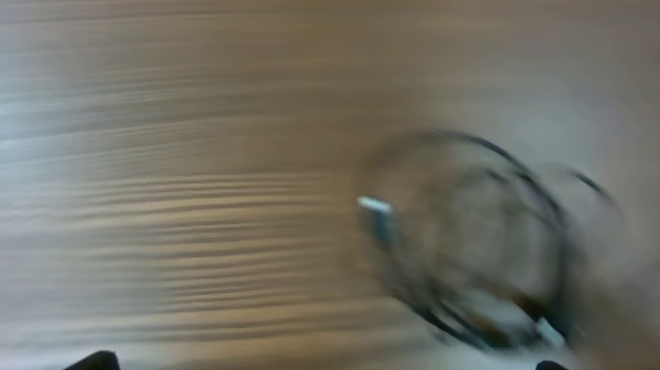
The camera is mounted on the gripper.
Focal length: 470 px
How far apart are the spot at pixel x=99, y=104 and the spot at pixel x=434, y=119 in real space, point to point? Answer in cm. roughly 23 cm
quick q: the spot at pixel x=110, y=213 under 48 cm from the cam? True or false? True.
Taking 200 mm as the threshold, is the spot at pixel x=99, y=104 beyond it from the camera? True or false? True.
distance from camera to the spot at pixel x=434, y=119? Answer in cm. About 35 cm from the camera.
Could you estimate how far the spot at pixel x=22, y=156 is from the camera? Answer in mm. Roughly 285 mm.
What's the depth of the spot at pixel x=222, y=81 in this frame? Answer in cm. Maybe 31 cm.
